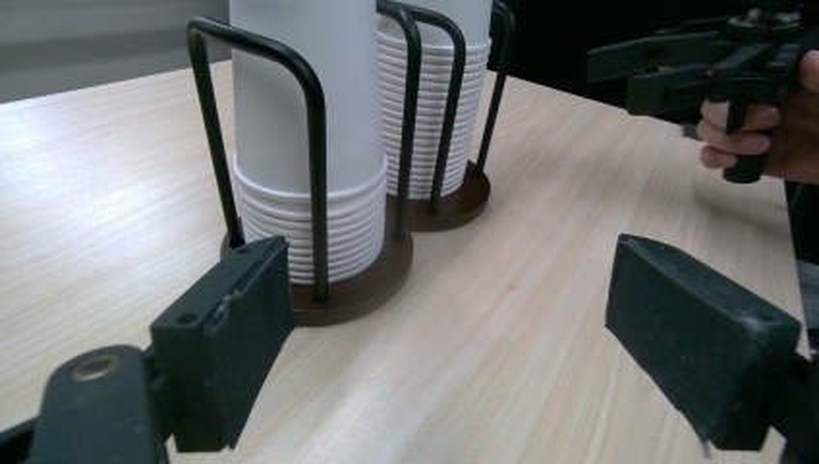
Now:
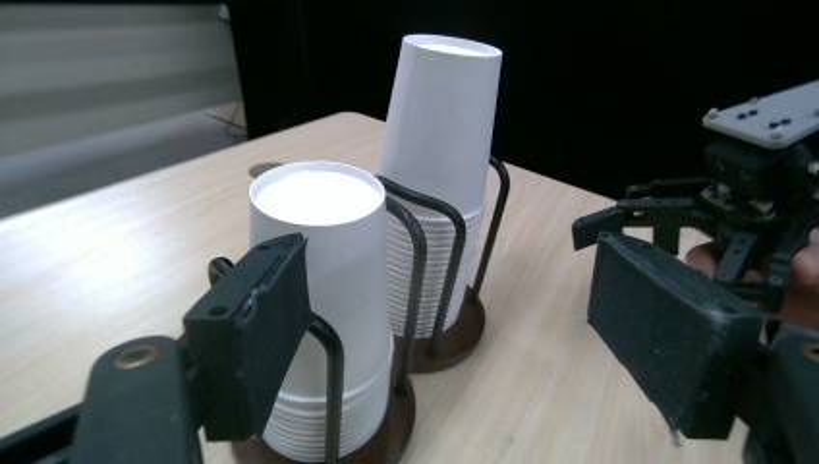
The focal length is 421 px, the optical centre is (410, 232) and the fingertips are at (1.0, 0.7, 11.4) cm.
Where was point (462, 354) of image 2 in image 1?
[465, 215]
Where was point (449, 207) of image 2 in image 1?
[451, 23]
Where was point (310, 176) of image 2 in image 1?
out of view
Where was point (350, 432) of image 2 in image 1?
[340, 249]
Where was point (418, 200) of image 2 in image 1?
[416, 11]
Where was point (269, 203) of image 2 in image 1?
out of view
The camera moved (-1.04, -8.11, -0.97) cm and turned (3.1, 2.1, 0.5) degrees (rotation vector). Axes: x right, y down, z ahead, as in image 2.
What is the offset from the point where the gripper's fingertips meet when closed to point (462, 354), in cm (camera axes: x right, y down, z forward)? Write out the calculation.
Match in image 1: (465, 215)
Lens distortion: small
With the camera's turn undone = (465, 215) rotated by (-3.1, -2.1, -0.5) degrees = (449, 237)
Parallax in y = 237 - 354 = -117 px
Pixels from centre = 237 - 232 = 5 px
Depth = (focal length * move down - pixels from centre * move ahead) / parallax = (421 * (-8.11) - 5 * (-0.97)) / (-117) = (-3414.31 - (-4.85)) / (-117) = -3409.46 / (-117) = 29.1 cm
Right of the camera = (x - centre x) * depth / focal length = (462 - 410) * 29.1 / 421 = 3.6 cm
Down from the camera = (y - centre y) * depth / focal length = (354 - 232) * 29.1 / 421 = 8.4 cm
From the fingertips = (right, down, depth) - fingertips = (3.6, 8.4, 29.1) - (1.0, 0.7, 11.4) = (2.6, 7.7, 17.7) cm
Would closing now pinch that exact spot? no
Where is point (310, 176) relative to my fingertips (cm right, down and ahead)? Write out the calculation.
Match in image 1: out of view, so can't triangulate
Depth by eye: about 18.3 cm
Right of the camera = (x - centre x) * depth / focal length = (310 - 410) * 18.3 / 421 = -4.3 cm
Down from the camera = (y - centre y) * depth / focal length = (176 - 232) * 18.3 / 421 = -2.4 cm
From the fingertips = (right, down, depth) - fingertips = (-4.3, -2.4, 18.3) - (1.0, 0.7, 11.4) = (-5.3, -3.1, 6.9) cm
Would closing now pinch that exact spot? no
